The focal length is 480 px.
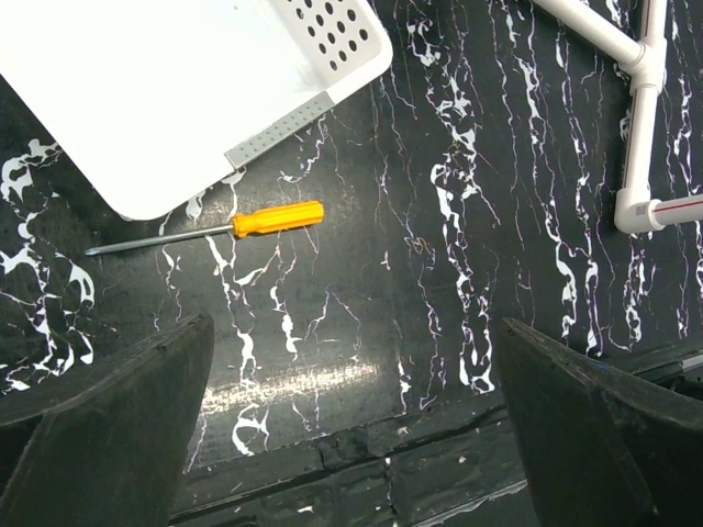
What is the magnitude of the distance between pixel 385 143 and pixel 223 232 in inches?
6.32

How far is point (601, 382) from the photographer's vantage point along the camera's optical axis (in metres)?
0.09

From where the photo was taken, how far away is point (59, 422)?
0.07 meters

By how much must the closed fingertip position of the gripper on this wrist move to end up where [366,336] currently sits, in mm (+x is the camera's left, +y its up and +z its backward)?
(-12, -41, -243)

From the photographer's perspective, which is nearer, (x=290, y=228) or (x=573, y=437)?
(x=573, y=437)

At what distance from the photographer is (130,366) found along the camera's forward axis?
0.10m

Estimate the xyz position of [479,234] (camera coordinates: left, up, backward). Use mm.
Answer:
(-122, 28, -452)

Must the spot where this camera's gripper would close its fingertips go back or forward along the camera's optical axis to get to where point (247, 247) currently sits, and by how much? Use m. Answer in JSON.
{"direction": "forward", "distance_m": 0.204}

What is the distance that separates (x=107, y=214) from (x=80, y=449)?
268 mm

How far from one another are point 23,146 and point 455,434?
1.309ft

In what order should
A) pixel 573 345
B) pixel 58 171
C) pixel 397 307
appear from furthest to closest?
pixel 573 345 → pixel 397 307 → pixel 58 171

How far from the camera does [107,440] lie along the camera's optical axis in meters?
0.09

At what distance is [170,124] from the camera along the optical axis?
1.096 ft

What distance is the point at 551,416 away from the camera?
4.18 inches

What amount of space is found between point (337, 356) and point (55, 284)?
202 mm

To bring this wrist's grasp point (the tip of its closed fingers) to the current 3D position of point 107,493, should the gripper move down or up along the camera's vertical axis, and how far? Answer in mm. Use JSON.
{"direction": "down", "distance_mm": 24}

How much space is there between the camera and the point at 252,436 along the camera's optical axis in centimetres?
34.6

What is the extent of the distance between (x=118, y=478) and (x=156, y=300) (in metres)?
0.25

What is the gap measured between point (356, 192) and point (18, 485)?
34.7cm

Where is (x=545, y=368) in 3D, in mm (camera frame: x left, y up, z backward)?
(-45, -25, -110)

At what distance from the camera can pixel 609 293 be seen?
52.8 centimetres

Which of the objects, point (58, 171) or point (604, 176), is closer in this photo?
point (58, 171)

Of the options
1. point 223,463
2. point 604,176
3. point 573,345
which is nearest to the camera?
point 223,463

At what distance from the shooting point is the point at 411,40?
43.3 centimetres

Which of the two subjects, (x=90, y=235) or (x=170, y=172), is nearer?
(x=90, y=235)

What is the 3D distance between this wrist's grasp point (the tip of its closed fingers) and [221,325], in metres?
0.21

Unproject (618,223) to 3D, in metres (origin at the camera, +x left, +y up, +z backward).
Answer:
(-0.303, 0.045, -0.529)
